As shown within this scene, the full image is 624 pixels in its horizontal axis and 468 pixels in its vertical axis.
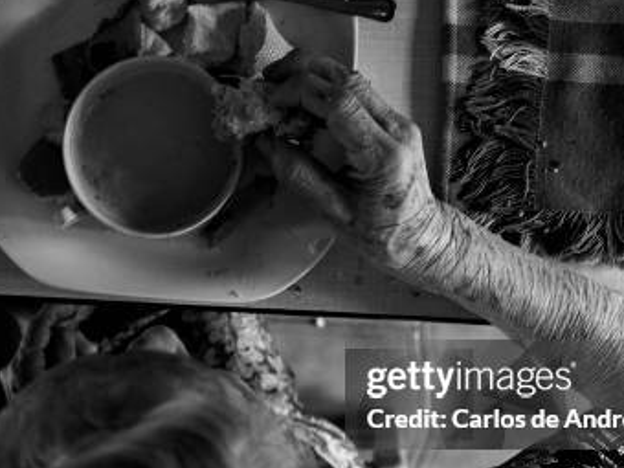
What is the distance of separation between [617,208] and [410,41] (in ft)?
0.68

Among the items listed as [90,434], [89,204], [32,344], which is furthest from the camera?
[32,344]

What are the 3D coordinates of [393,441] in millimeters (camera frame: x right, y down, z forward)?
(107, 272, 1215)

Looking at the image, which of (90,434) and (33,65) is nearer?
(90,434)

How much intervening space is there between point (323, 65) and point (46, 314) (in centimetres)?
37

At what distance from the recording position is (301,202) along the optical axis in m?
0.71

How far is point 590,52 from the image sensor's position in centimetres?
75

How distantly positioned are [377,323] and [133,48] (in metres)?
0.70

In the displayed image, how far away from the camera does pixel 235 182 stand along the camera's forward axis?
659 mm

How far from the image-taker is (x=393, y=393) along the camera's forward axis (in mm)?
1288

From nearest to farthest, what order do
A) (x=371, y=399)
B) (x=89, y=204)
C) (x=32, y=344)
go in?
1. (x=89, y=204)
2. (x=32, y=344)
3. (x=371, y=399)

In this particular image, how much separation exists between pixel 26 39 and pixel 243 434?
38 cm

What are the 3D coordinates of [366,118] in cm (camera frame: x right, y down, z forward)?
(4, -8, 65)

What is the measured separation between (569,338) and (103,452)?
429 mm

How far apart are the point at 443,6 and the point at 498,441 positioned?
2.31ft

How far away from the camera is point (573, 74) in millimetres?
745

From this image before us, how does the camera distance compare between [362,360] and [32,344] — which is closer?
[32,344]

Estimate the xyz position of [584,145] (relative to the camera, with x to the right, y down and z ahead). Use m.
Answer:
(0.21, -0.07, 0.74)

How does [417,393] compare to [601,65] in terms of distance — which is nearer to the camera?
[601,65]

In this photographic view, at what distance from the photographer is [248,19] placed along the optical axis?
0.69 m

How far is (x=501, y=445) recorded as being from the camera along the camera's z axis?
1.24 metres

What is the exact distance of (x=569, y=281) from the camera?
74 cm

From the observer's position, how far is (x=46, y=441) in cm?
46
